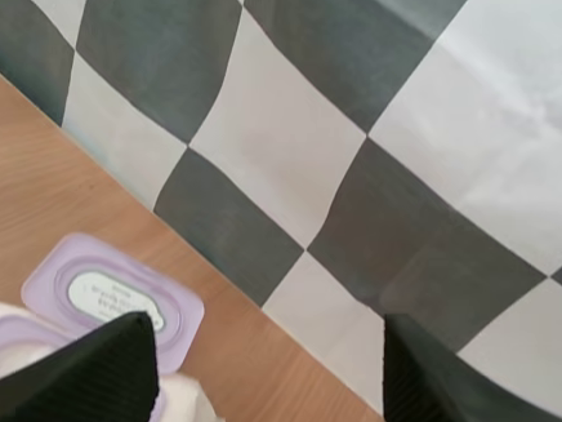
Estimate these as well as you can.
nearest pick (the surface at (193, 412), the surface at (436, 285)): The surface at (193, 412)
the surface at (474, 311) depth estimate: 368 millimetres
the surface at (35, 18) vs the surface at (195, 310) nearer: The surface at (195, 310)
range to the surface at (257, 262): 501 millimetres
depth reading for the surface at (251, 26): 404 millimetres
